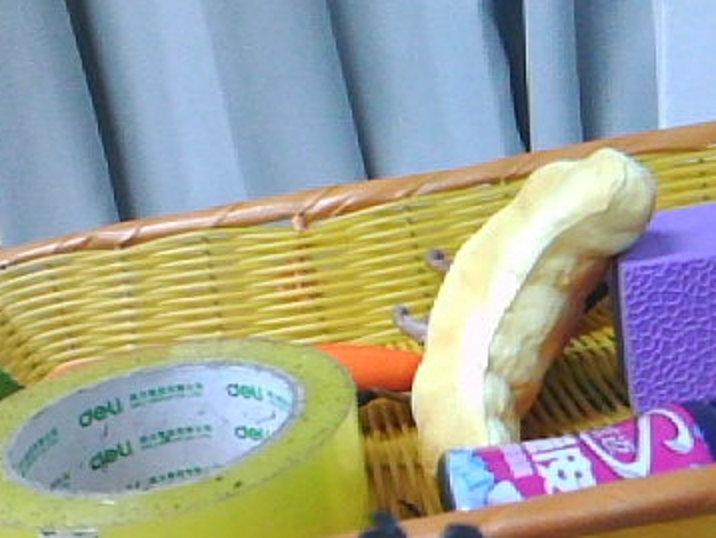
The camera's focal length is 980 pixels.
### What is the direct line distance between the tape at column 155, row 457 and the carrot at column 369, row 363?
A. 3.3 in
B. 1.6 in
A

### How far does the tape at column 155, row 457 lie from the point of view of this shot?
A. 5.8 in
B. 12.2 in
B

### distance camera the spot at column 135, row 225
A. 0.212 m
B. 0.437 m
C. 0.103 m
B

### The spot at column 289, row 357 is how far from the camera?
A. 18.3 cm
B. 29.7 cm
B

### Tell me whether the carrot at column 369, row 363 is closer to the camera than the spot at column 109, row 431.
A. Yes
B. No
B

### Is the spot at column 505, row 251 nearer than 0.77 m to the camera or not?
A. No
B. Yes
B

